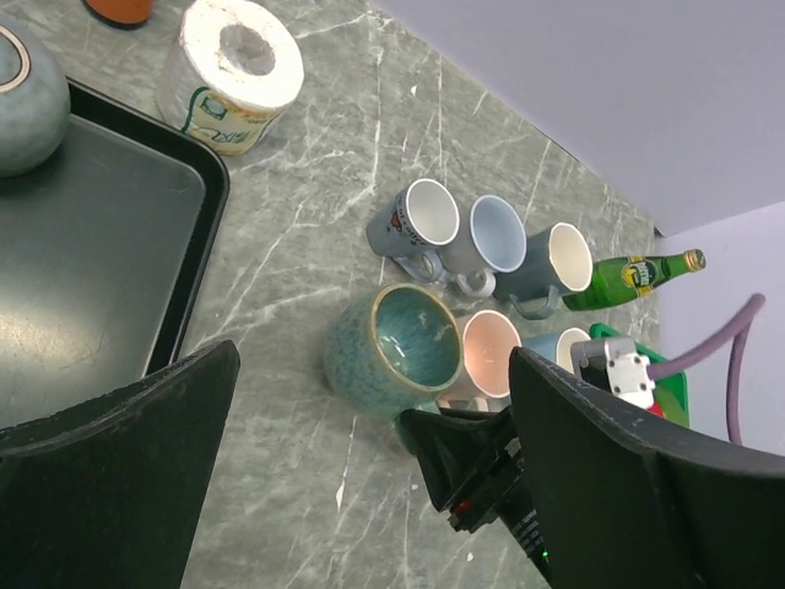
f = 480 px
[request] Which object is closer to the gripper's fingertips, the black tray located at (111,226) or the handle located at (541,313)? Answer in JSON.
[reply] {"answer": "black tray"}
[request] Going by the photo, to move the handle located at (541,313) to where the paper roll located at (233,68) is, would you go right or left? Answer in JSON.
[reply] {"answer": "left"}
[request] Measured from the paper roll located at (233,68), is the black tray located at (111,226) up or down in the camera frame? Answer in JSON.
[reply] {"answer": "down"}
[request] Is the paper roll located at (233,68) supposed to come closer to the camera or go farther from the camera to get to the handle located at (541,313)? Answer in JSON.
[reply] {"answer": "farther"}
